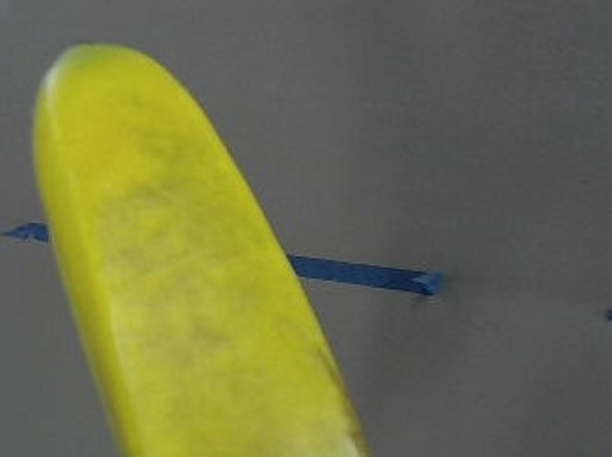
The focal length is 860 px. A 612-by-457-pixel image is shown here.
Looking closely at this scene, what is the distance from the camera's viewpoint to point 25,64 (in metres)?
0.518

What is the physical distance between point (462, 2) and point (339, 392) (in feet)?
1.041

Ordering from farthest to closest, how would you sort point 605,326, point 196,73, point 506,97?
point 196,73, point 506,97, point 605,326

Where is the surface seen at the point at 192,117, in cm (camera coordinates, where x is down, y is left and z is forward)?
(-2.0, 2.0, 15.5)

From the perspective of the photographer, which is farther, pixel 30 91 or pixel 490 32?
pixel 30 91

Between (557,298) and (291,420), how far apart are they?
27.2 centimetres

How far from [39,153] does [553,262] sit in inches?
10.99

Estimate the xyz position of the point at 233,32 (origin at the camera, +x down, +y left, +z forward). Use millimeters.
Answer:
(-103, 39, 465)

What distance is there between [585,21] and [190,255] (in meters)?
0.307

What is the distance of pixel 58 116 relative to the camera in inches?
5.86

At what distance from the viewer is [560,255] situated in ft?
1.249

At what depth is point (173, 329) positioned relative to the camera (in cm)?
13.2

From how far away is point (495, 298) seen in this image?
0.388 metres

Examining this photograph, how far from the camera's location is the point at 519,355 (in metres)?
0.380

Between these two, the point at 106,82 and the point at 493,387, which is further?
the point at 493,387

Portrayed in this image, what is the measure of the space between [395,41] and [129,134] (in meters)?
0.298

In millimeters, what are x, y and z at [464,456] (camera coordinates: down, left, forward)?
(101, -70, 381)

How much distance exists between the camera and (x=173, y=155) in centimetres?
14.8

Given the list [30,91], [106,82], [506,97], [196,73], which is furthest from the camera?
[30,91]

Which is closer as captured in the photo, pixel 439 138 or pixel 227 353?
pixel 227 353

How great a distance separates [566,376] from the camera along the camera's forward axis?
0.371 m

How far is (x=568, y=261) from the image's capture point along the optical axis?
379 mm

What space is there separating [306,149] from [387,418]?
0.456ft
